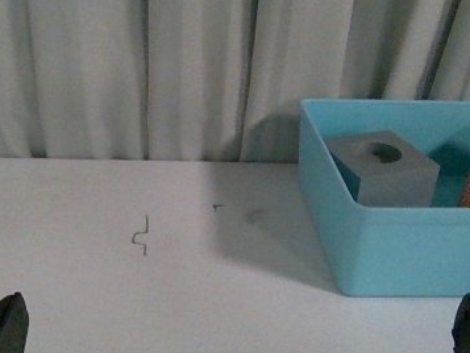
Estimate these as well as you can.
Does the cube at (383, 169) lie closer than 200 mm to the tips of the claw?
No.
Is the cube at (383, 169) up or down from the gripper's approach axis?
Down.
